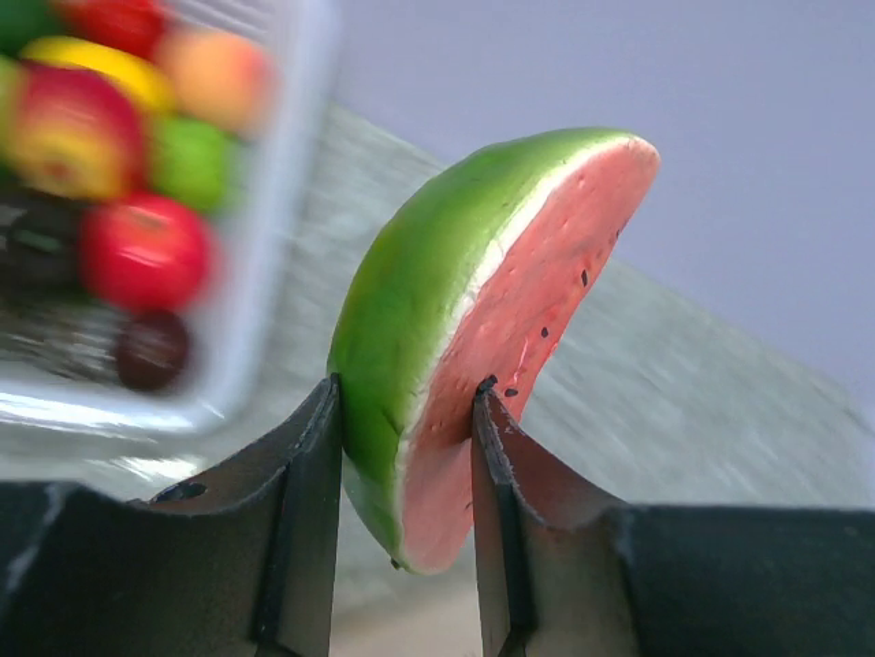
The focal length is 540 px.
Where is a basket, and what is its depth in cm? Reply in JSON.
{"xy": [267, 233], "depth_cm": 33.1}
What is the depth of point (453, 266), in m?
0.116
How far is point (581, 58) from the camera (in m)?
0.413
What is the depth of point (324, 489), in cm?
10.4
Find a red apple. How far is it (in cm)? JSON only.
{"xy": [144, 253], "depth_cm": 31.8}
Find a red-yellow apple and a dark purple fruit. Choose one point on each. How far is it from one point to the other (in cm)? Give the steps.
Red-yellow apple: pixel (69, 130), depth: about 28.9 cm
Dark purple fruit: pixel (151, 352), depth: about 31.9 cm
Difference across the image: about 12.5 cm
Depth difference = 31.9 - 28.9 = 3.0 cm
Straight-line distance = sqrt(difference across the image^2 + depth difference^2) = sqrt(12.5^2 + 3.0^2) = 12.9 cm
